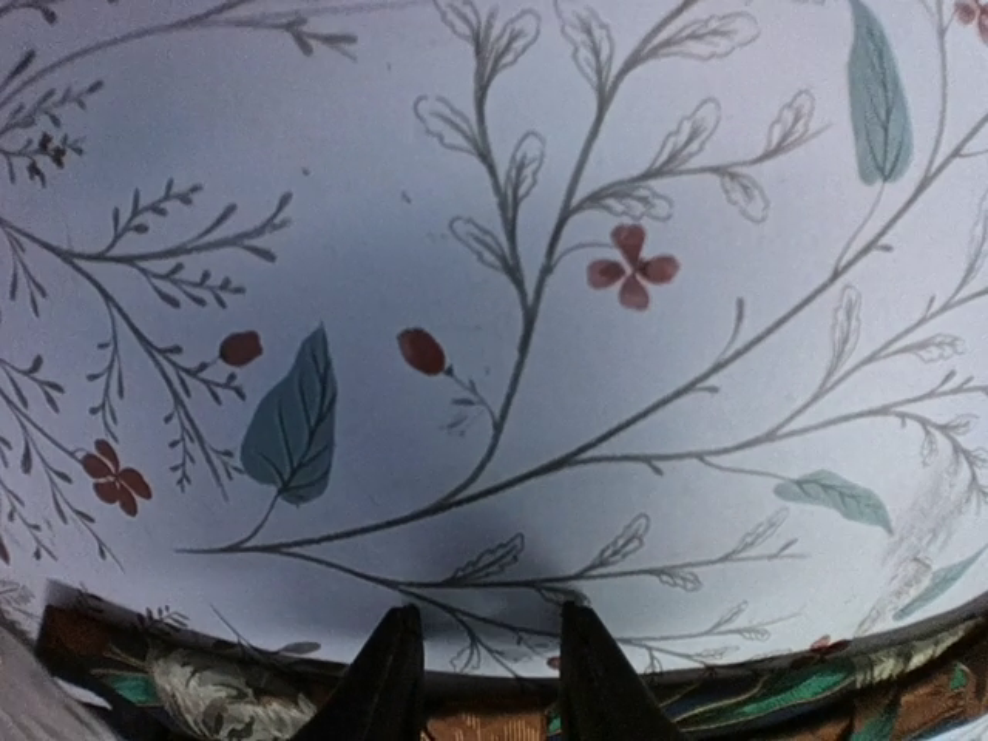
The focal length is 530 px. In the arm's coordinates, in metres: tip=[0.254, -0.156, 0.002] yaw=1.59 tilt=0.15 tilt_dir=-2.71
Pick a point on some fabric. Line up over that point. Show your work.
Fabric: pixel (886, 695)
Spot straight below the gripper: (491, 626)
Error right in the image: about 0.111 m
Error up in the image: about -0.041 m
Image right, in the arm's axes = (cos(yaw), sin(yaw)) = (cos(1.59), sin(1.59)) = (-0.019, 1.000)
Image up, in the arm's axes = (-sin(yaw), cos(yaw)) = (-1.000, -0.019)
Move = error right * image right + error up * image up = 0.111 * (-0.019, 1.000) + (-0.041) * (-1.000, -0.019) = (0.039, 0.112) m
Target = tip + move = (0.254, -0.156) + (0.039, 0.112) = (0.293, -0.044) m
Length of the move = sqrt(0.039^2 + 0.112^2) = 0.119 m
Lined up before the move (within 0.02 m)? 0.119 >= 0.02, so no
